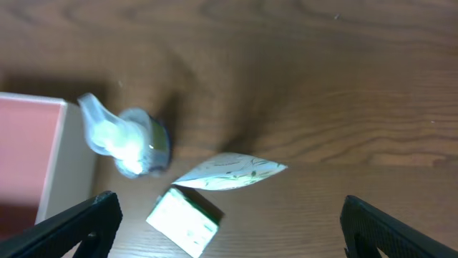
distance camera the bottle at pixel (127, 137)
[inches] -> about 9.0 in
How much lateral travel brings the tool tip in line with the bottle at pixel (127, 137) in inches? -> left 3.9 in
